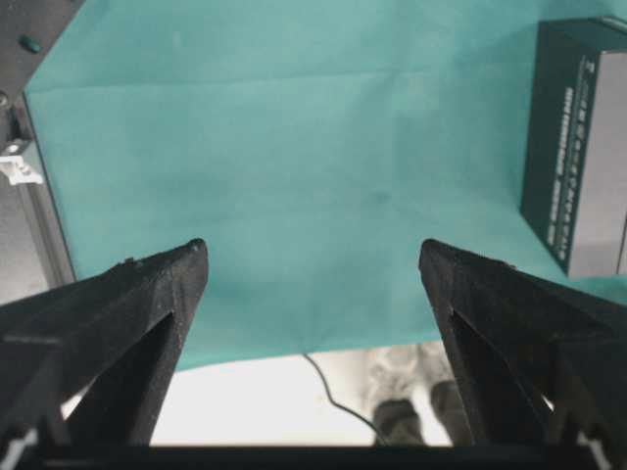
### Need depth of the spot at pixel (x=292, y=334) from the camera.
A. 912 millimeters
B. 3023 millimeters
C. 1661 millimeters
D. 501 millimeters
D.

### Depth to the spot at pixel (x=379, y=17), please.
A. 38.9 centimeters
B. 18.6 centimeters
A.

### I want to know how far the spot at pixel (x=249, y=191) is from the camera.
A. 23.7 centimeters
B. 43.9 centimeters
B.

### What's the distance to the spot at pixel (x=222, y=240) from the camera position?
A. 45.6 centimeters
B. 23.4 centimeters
A.

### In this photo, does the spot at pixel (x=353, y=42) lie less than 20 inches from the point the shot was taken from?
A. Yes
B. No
A.

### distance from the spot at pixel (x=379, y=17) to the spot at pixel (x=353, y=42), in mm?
22 millimeters

